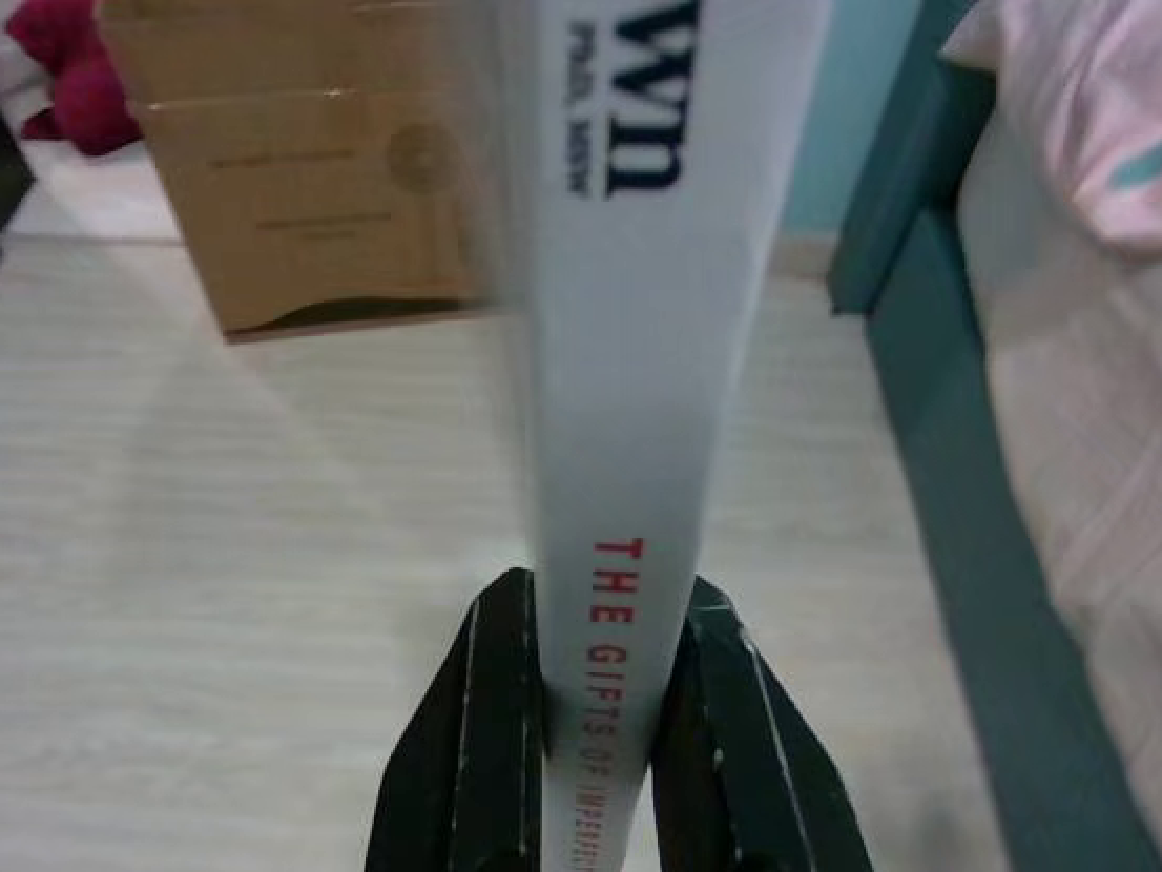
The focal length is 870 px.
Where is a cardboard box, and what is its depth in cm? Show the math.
Pixel: (307, 179)
Endpoints: (158, 171), (447, 131)
Size in the image = √((447 - 158)² + (171 - 131)²) = 292 px
True size ≈ 30.5 cm
Depth = focal length · true size / size in the image = 870 · 30.5 / 292 = 90.9 cm
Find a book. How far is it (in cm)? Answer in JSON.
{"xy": [641, 421], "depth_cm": 5.8}
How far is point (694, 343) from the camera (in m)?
0.056
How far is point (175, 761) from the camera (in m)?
0.766
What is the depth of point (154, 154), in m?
0.886
